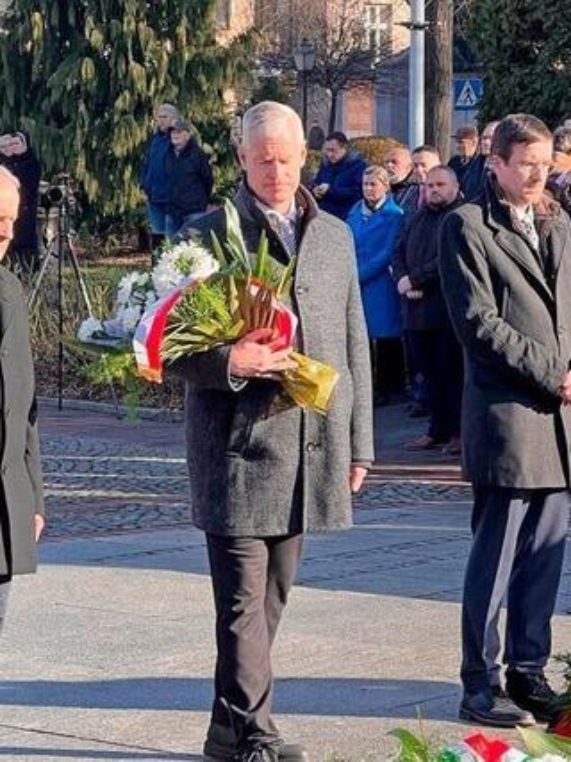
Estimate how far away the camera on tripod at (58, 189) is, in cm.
1751.6
